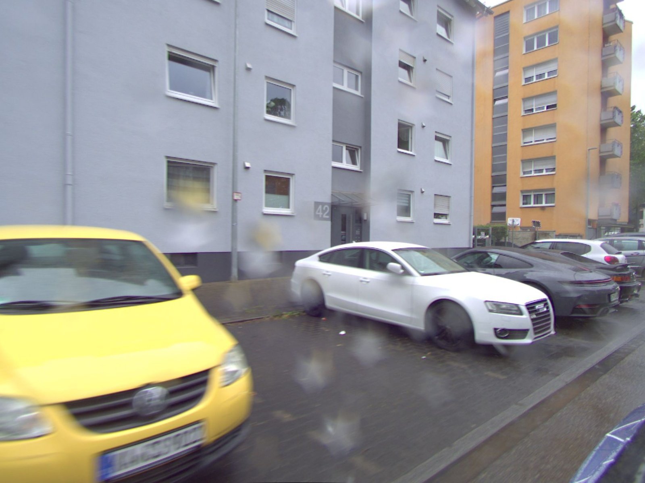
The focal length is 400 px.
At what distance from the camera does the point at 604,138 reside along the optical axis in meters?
37.1

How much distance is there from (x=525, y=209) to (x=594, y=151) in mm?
6772

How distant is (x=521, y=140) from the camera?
38.4 metres

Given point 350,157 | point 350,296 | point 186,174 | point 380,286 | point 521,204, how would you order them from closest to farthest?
point 380,286 < point 350,296 < point 186,174 < point 350,157 < point 521,204

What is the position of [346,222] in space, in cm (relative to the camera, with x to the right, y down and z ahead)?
(85, -68, 1492)

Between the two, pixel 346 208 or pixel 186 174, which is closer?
pixel 186 174

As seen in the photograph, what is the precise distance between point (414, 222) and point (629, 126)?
3812 centimetres

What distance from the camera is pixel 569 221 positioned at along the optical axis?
1401 inches

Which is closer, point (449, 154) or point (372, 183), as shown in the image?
point (372, 183)

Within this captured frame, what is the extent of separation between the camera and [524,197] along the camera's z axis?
3844 cm

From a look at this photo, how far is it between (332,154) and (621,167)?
126ft

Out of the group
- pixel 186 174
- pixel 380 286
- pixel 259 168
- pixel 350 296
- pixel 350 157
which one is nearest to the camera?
pixel 380 286

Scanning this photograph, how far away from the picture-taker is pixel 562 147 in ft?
118

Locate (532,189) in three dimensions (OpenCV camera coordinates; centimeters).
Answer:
(1917, -463, 3795)

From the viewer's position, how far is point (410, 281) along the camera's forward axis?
598 cm

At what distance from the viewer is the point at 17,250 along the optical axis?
3.16 metres

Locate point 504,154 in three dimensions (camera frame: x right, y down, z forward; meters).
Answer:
(17.44, -8.10, 39.58)

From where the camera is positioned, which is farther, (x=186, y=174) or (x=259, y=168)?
(x=259, y=168)

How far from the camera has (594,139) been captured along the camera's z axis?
35.1 m

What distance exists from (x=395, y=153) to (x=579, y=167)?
87.3 feet

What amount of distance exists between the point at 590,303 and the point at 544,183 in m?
34.3

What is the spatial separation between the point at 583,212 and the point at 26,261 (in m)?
39.9

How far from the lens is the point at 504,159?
39.6 m
